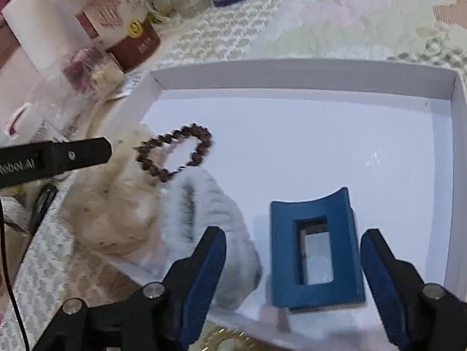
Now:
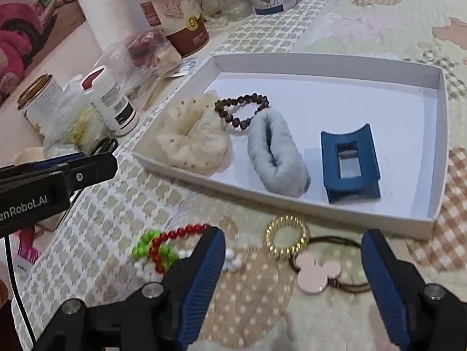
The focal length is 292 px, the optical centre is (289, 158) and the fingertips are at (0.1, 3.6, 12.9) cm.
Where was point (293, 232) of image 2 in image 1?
[240, 347]
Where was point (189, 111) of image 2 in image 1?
[113, 159]
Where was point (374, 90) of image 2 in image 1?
[361, 108]
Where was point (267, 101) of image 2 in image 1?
[208, 136]
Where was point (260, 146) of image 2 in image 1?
[176, 235]
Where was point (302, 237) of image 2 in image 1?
out of view
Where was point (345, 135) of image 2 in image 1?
[311, 204]
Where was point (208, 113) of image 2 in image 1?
[130, 163]
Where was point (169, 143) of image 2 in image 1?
[83, 213]
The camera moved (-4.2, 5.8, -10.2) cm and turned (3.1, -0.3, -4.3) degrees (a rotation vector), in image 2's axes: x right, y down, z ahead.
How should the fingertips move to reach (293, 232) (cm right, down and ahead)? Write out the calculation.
Same point in image 1: (240, 347)
Lens distortion: too large to triangulate
Depth ≈ 24.7 cm
Right of the camera = (x - centre x) × depth / focal length = (293 - 289) × 24.7 / 292 = 0.3 cm
Down from the camera = (y - centre y) × depth / focal length = (232 - 158) × 24.7 / 292 = 6.3 cm
Offset = (right, down, depth) - fingertips = (0.3, 6.3, 24.7) - (0.1, 3.6, 12.9) = (0.2, 2.7, 11.8) cm
Between the fingers? no
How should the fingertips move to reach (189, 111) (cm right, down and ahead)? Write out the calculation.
Same point in image 1: (113, 159)
Lens distortion: too large to triangulate
Depth ≈ 33.3 cm
Right of the camera ≈ -12.0 cm
Down from the camera ≈ -5.6 cm
Offset = (right, down, depth) - fingertips = (-12.0, -5.6, 33.3) - (0.1, 3.6, 12.9) = (-12.1, -9.2, 20.4) cm
Between the fingers? no
